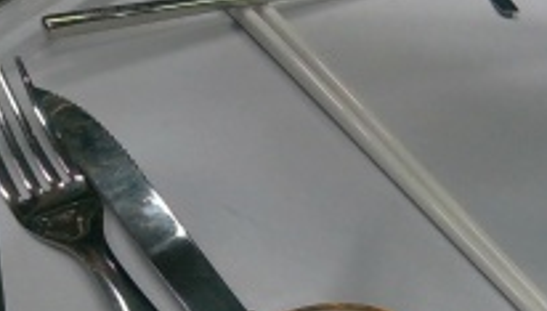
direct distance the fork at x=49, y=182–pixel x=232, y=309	6.7cm
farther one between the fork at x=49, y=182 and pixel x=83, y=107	pixel x=83, y=107
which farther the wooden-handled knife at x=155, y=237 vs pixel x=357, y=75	pixel x=357, y=75
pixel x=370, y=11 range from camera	27.9cm
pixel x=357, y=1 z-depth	28.3cm
